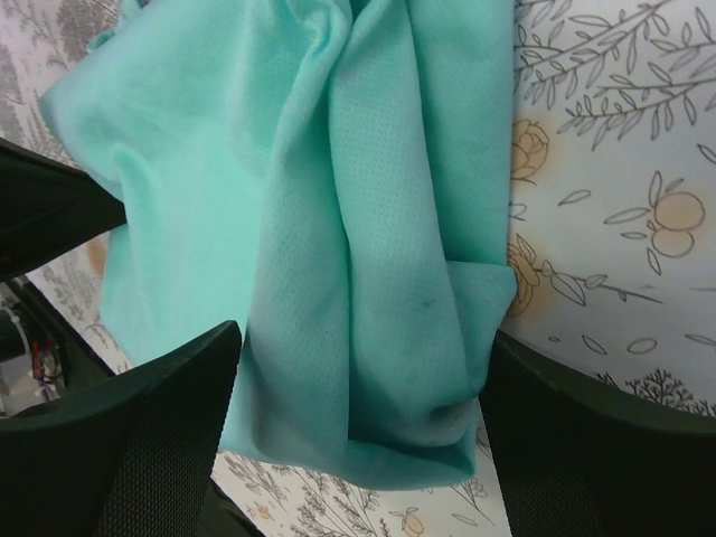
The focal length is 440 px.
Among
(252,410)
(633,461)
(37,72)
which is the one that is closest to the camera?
(633,461)

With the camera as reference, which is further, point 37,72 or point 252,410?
point 37,72

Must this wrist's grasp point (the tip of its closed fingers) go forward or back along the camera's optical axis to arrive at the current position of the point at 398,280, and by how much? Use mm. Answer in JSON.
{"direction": "back", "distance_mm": 36}

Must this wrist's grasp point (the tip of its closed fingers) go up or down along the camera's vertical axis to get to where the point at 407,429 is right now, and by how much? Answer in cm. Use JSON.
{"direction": "down", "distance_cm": 2.5}

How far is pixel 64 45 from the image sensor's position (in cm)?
29.2

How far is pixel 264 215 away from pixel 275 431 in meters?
0.065

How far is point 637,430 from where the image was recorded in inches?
2.36

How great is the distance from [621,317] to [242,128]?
12.4cm

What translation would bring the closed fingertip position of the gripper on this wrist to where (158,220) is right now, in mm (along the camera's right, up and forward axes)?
(-83, 41, 35)

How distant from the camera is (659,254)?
0.367 ft

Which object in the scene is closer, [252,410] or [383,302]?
[383,302]

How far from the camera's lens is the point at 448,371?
11.6 centimetres

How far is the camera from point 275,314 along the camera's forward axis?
119mm

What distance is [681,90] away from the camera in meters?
0.101

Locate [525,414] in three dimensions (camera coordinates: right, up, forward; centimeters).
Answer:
(3.8, -3.2, 10.0)

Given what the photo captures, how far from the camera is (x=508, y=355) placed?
112 millimetres

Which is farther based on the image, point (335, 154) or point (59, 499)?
point (335, 154)

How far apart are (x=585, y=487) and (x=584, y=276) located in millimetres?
68

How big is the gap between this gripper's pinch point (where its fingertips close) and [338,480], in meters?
0.115

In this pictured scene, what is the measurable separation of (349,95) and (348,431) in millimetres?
95

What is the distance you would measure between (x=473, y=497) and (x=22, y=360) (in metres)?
0.652

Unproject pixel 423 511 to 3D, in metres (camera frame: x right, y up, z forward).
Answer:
(0.029, -0.105, 0.191)

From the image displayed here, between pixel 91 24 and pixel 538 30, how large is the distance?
0.885 ft

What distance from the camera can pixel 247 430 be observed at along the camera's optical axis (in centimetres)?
14.2

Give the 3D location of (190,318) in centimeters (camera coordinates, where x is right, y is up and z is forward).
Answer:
(-6.5, -1.7, 17.1)

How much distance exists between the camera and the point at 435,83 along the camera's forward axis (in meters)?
0.122

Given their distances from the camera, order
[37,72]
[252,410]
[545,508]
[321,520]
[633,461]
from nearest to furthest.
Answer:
[633,461] < [545,508] < [252,410] < [321,520] < [37,72]
